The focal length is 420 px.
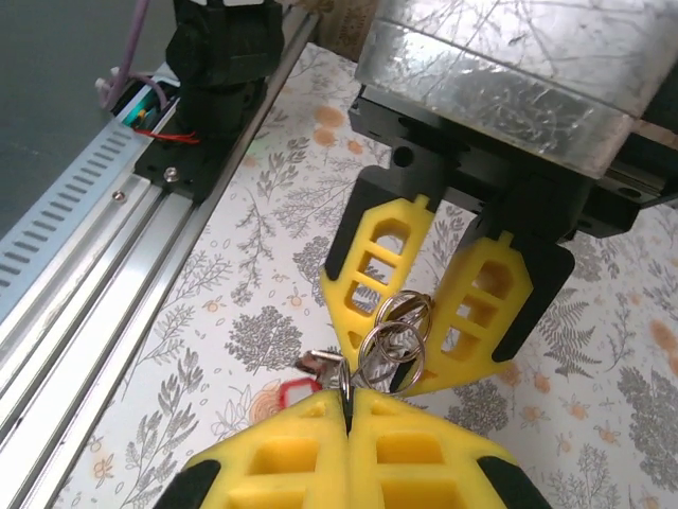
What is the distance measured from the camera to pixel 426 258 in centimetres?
44.7

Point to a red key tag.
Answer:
(300, 393)

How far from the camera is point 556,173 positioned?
11.6 cm

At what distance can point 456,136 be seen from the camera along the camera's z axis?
0.119 meters

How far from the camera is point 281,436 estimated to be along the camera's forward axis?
0.071m

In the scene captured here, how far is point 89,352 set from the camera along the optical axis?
297 millimetres

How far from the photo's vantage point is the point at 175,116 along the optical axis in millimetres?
417

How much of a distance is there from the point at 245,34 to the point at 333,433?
34.4cm

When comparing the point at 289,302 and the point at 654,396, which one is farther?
the point at 654,396

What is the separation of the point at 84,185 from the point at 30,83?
13.6 centimetres

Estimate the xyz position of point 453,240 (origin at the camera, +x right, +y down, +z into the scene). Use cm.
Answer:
(12.9, -1.6, 47.6)

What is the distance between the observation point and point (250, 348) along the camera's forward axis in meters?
0.335

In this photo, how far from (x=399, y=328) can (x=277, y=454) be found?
2.61 inches

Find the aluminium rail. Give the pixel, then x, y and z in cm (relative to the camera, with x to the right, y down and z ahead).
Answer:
(95, 265), at (-19.9, 0.9, 33.1)

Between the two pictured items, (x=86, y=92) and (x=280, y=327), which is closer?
(x=280, y=327)

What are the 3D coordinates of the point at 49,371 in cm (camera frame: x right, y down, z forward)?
(-20.3, 8.1, 28.3)

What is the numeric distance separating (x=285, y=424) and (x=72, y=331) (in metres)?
0.295

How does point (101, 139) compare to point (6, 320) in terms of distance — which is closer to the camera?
point (6, 320)

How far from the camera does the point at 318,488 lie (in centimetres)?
5.7
